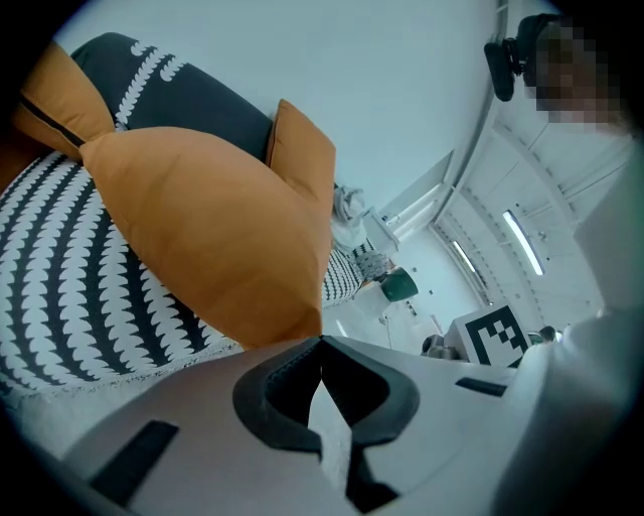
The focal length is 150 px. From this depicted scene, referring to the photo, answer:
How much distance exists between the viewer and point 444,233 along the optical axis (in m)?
4.14

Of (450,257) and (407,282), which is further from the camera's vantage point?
(450,257)

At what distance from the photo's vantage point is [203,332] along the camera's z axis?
196mm

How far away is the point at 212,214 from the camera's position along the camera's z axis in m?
0.14

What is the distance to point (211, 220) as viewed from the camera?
137 millimetres

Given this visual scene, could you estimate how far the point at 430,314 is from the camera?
4.38m

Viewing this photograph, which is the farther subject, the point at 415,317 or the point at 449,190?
the point at 415,317

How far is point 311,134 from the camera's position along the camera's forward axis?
1.671ft

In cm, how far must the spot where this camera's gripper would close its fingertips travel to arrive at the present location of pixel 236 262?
11.1

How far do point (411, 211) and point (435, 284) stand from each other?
300.1 cm

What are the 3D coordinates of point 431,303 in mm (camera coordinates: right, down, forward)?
(3780, 1522, 4433)

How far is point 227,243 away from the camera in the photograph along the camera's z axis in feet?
0.46

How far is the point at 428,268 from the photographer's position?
4515 mm

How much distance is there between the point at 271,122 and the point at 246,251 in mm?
607

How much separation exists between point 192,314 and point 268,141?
0.62 metres

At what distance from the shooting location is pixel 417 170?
135.9 cm

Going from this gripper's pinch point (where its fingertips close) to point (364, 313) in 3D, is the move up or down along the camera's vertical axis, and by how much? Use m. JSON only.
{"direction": "down", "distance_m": 0.619}

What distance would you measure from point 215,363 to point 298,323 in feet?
0.35

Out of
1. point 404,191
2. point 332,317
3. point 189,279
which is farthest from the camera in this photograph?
point 404,191

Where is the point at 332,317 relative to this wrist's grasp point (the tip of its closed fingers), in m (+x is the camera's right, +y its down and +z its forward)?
(0.087, 0.434, 1.104)

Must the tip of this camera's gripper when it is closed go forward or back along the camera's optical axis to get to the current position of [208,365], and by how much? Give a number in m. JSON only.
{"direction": "back", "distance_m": 0.052}

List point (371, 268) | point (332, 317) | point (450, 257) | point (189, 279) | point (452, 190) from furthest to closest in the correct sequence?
point (450, 257), point (452, 190), point (332, 317), point (371, 268), point (189, 279)

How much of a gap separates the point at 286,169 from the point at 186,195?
0.43 meters

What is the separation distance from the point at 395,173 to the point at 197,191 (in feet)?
5.21

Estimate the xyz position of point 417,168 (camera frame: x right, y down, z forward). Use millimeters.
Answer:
(1029, -977, 1324)

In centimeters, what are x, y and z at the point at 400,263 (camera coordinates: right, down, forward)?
(281.9, 13.8, 498.7)

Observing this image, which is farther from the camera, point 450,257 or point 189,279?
point 450,257
